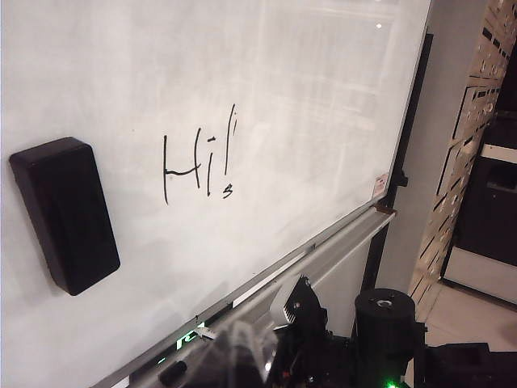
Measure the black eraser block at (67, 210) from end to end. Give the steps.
Real size: about 12.7 cm
Edge pixels: (46, 143), (92, 286)
Size in pixels = sqrt((92 - 46)^2 + (286 - 143)^2) = 150 px
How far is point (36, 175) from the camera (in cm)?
25.4
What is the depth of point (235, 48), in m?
0.40
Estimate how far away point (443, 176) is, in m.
1.10
